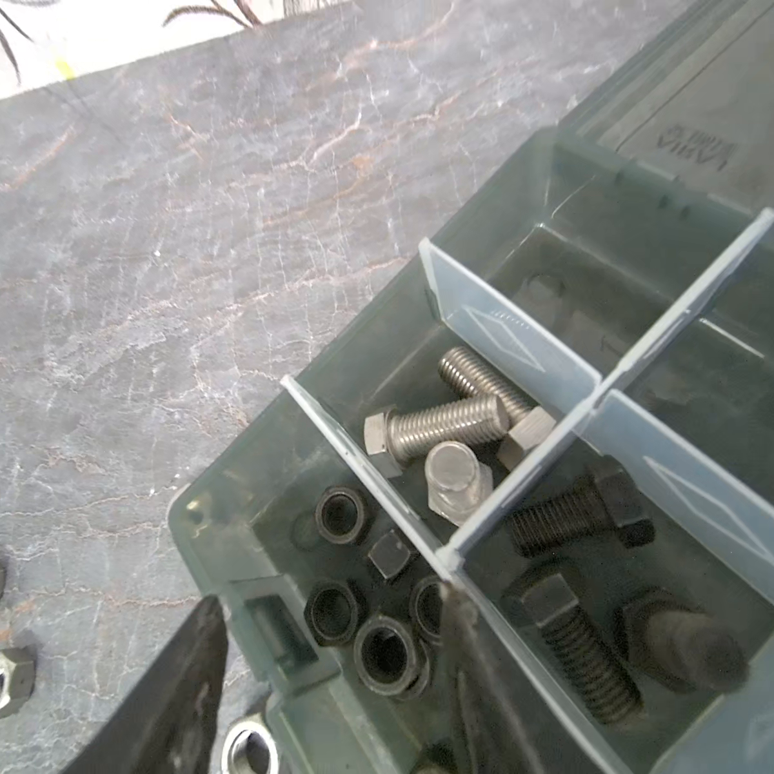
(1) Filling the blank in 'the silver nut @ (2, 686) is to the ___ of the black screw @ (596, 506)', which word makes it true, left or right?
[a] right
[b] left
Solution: b
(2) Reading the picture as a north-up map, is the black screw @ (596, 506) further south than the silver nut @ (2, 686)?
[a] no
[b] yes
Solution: a
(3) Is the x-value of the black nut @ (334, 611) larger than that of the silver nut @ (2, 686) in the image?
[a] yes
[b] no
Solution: a
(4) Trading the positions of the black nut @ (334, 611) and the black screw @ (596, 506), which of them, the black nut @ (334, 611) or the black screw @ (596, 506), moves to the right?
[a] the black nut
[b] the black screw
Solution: a
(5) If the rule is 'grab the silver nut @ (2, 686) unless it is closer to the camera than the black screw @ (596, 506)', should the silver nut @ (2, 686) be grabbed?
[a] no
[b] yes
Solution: b
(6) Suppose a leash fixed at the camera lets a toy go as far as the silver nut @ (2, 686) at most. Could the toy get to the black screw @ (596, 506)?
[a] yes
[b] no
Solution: a
